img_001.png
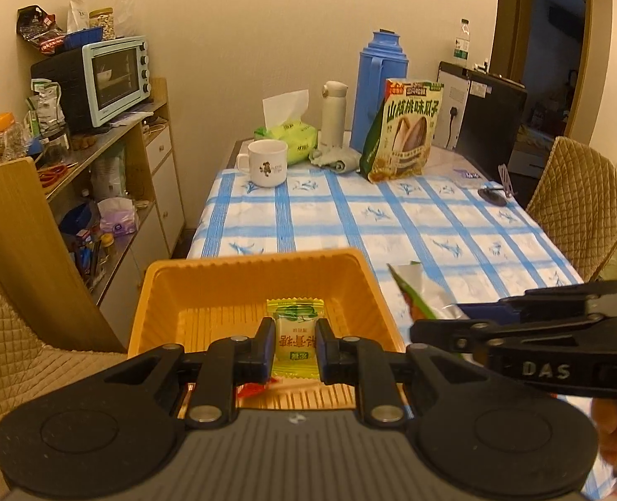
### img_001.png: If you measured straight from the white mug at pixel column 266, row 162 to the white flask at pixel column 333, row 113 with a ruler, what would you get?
Roughly 12.9 inches

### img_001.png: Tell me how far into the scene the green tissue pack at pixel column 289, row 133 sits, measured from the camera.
Roughly 28.1 inches

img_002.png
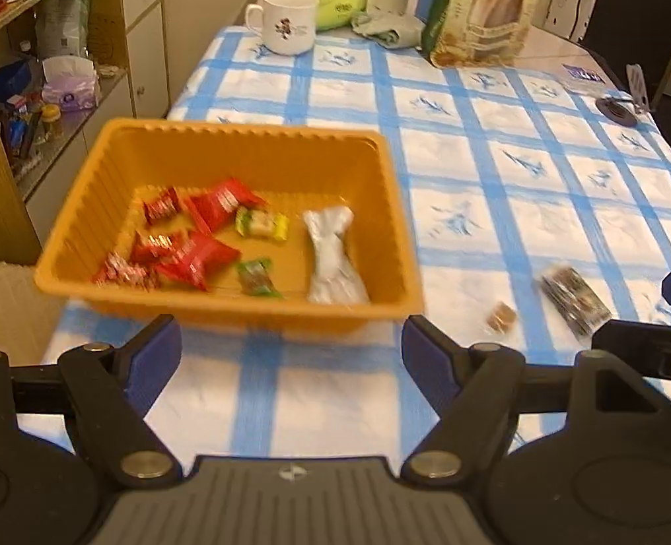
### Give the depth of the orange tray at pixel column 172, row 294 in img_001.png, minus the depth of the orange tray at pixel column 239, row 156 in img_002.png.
-3.6 inches

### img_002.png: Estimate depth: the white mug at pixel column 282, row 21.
Roughly 25.1 inches

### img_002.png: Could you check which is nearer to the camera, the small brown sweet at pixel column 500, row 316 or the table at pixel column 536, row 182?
The small brown sweet

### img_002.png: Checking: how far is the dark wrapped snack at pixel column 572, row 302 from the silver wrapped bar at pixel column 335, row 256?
Roughly 8.8 inches

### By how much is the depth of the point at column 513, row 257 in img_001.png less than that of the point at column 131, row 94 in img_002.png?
29.7 inches

